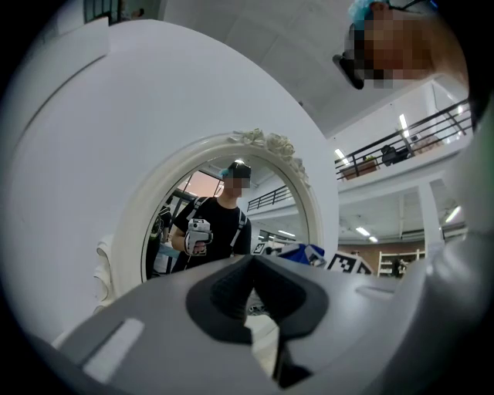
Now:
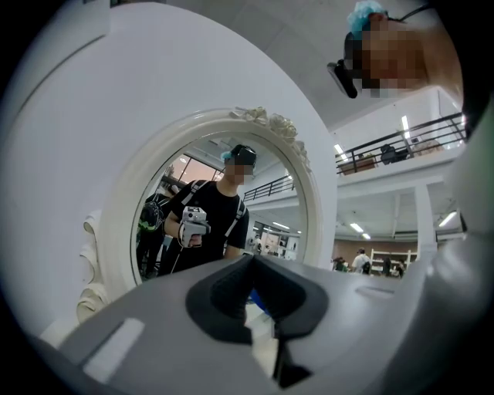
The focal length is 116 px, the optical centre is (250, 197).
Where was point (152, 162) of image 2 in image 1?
[159, 191]
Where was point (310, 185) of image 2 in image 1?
[309, 200]
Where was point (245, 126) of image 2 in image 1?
[244, 149]
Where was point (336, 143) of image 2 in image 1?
[337, 148]
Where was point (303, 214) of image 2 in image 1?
[304, 226]
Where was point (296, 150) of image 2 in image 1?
[294, 168]
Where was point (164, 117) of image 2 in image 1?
[167, 147]
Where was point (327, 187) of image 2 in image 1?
[327, 197]
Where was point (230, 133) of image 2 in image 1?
[229, 156]
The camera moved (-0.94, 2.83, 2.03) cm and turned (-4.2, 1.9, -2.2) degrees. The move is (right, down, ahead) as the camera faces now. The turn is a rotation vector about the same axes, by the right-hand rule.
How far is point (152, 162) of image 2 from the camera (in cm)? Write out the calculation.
Match in image 1: (159, 191)
Lens distortion: too large to triangulate
Depth by eye ~ 16.1 cm
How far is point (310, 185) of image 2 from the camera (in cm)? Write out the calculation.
Match in image 1: (309, 200)
Lens distortion: small
With the camera's turn undone = (309, 200) rotated by (4.2, -1.9, 2.2) degrees = (304, 194)
Shift in y = 194 - 185 = 9 px, too small to triangulate
Depth by eye ~ 35.7 cm
